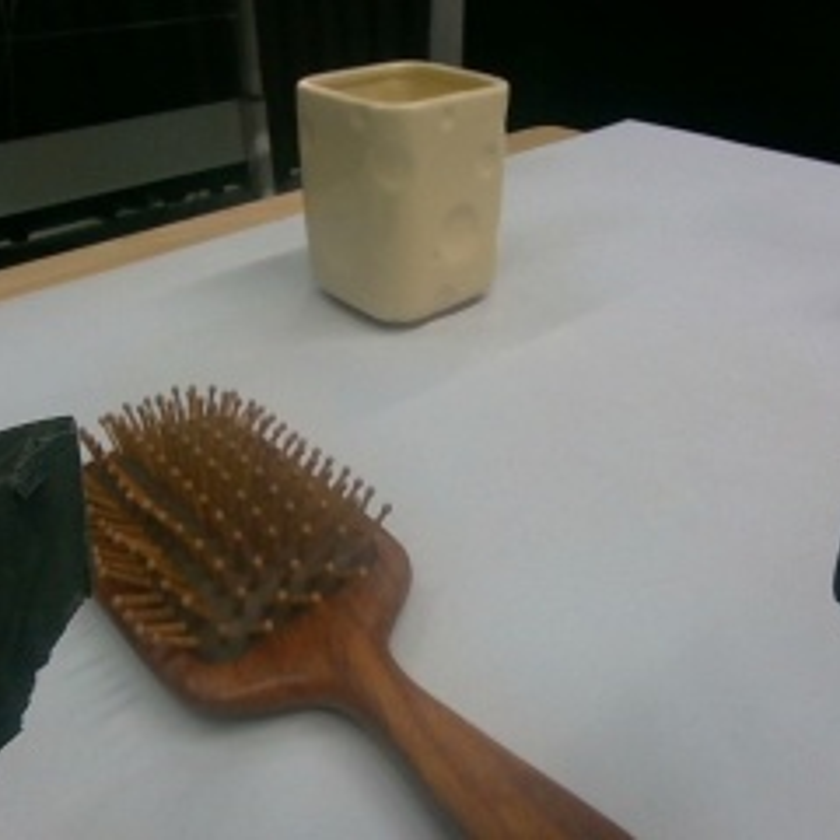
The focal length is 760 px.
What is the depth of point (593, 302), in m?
0.412
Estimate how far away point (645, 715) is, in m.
0.208
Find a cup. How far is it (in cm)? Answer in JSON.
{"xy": [404, 117], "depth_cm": 32.5}
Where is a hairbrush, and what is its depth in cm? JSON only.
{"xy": [253, 572], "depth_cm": 21.5}
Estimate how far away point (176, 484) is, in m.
0.235
